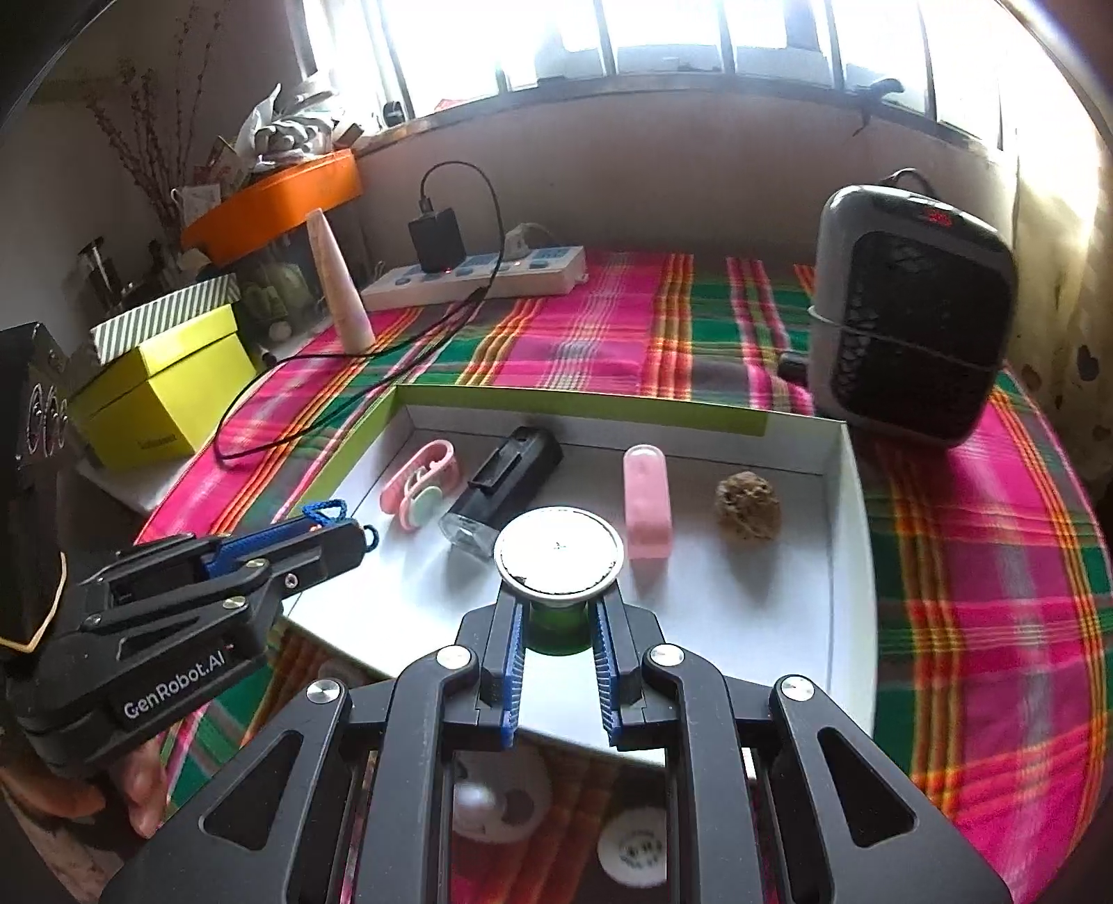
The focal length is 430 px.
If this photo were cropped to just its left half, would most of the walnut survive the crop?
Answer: No.
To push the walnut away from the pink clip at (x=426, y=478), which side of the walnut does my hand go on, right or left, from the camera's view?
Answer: Left.
